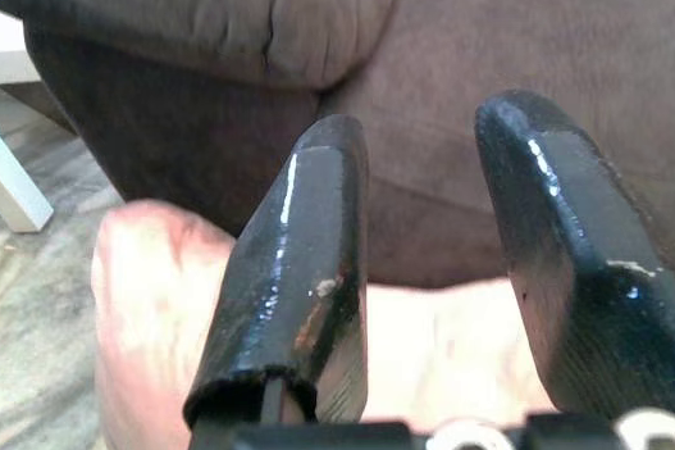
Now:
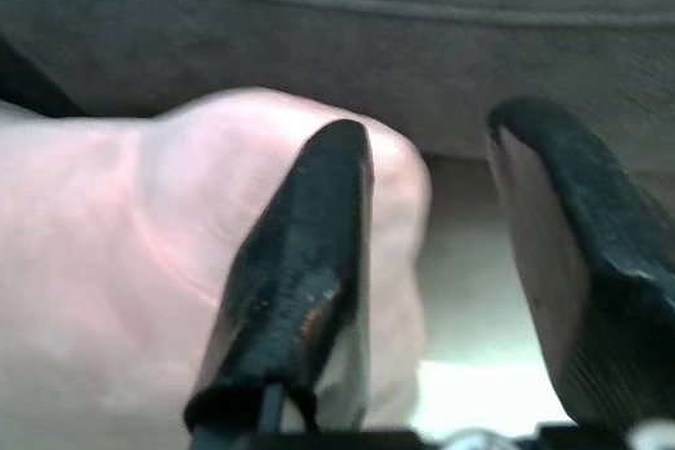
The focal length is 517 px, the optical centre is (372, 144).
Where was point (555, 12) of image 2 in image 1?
out of view
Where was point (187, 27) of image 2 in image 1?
[475, 237]
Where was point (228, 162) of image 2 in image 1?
[505, 338]
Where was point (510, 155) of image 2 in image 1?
on the gripper
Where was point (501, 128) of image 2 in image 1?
on the gripper
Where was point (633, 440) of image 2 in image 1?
on the gripper
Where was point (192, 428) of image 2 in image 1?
on the gripper
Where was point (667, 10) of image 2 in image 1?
out of view
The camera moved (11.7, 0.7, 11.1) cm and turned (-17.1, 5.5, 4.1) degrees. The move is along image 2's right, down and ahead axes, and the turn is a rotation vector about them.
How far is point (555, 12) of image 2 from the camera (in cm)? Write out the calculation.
Same point in image 1: out of view, so can't triangulate
Estimated depth ≈ 20.8 cm
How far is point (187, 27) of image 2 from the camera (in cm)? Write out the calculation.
Same point in image 1: (475, 237)
Lens distortion: small
Corrected for the turn = (475, 237) rotated by (17.1, -5.5, -4.1) degrees = (424, 76)
Parallax in x = 424 − 187 = 237 px
Pixels from centre = 424 − 372 = 52 px
Depth = (focal length × move right − pixels from centre × move ahead) / parallax = (517 × 11.7 − 52 × 11.1) / 237 = (6048.9 − 577.2) / 237 = 5471.7 / 237 = 23.1 cm
